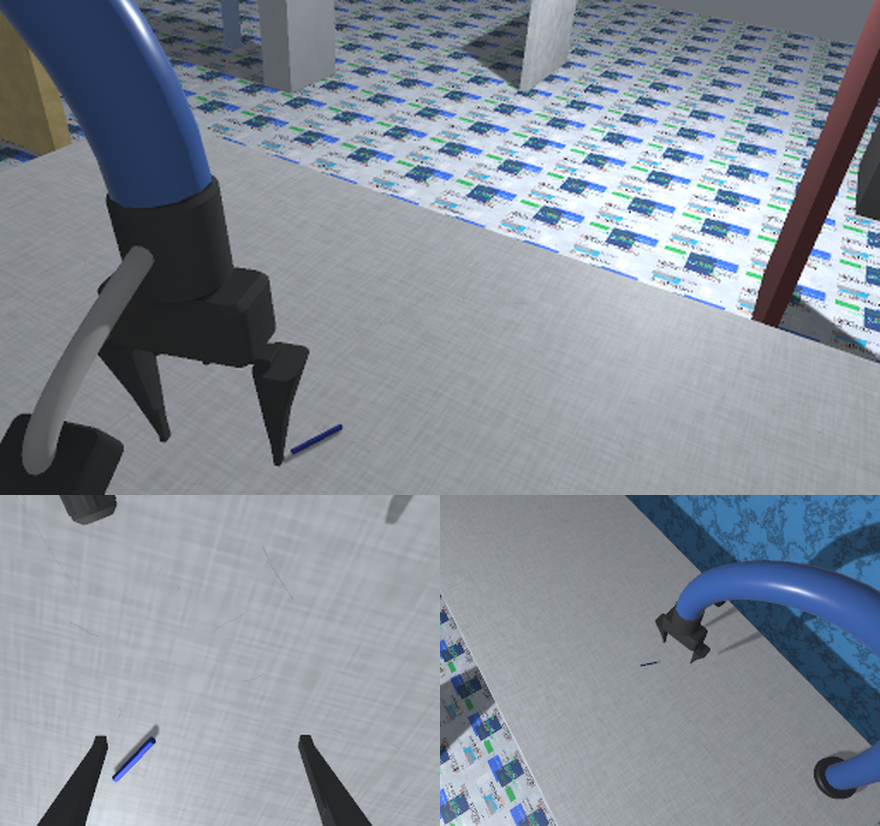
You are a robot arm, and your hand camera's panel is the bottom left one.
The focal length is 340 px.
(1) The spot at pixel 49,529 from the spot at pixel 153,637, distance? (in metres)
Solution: about 0.071 m
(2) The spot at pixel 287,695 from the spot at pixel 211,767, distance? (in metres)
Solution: about 0.074 m
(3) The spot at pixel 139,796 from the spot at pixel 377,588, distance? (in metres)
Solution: about 0.201 m
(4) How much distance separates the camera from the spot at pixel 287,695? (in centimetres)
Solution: about 19.2 cm
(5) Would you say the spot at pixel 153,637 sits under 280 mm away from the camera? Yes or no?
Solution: yes
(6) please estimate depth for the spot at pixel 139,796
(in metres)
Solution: about 0.244 m
